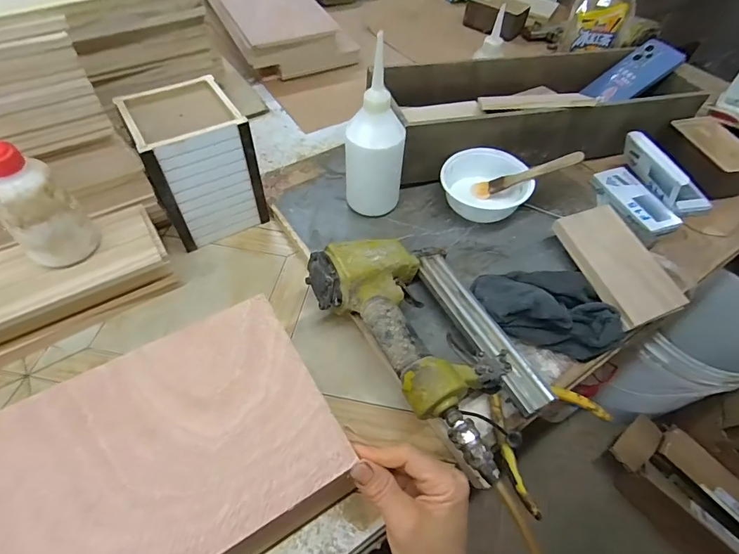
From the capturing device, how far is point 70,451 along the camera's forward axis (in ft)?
0.908

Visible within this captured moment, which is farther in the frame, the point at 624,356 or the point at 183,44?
the point at 624,356

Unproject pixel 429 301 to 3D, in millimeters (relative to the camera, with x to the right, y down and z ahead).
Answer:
(69, 28, 466)

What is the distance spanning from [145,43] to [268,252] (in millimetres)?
303

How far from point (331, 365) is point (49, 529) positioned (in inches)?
9.49

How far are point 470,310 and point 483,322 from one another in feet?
0.060

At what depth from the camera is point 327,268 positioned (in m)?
0.409

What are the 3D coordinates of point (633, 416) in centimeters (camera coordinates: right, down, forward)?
(63.2, 33.4, 98.0)

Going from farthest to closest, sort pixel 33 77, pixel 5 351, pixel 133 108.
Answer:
pixel 133 108, pixel 5 351, pixel 33 77

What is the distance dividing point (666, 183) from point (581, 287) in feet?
0.748

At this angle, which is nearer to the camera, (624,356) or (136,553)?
(136,553)

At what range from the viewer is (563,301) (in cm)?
45.8

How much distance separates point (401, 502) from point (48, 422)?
25.0 cm

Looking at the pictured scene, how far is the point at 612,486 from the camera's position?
100.8cm

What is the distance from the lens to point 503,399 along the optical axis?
40.2 centimetres

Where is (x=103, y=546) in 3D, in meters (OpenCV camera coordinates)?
(-0.161, 0.163, 0.247)

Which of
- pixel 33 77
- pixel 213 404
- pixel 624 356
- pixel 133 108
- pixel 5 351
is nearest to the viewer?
pixel 213 404

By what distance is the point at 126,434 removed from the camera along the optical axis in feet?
0.931

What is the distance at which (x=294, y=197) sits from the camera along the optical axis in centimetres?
57.3

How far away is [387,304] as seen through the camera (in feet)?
1.306

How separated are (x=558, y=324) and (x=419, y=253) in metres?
0.166

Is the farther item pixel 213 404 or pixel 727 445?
pixel 727 445

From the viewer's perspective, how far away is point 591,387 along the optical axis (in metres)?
0.900
